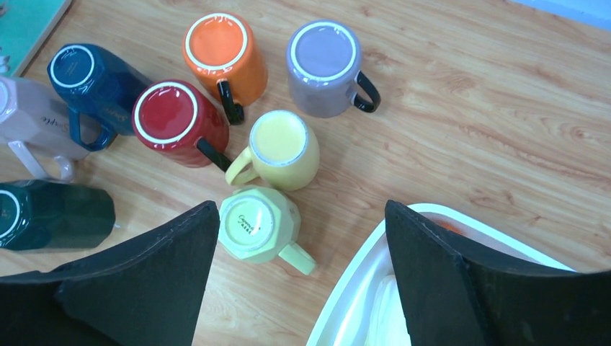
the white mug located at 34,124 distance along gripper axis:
168 millimetres
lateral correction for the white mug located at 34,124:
left
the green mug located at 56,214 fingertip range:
302 millimetres
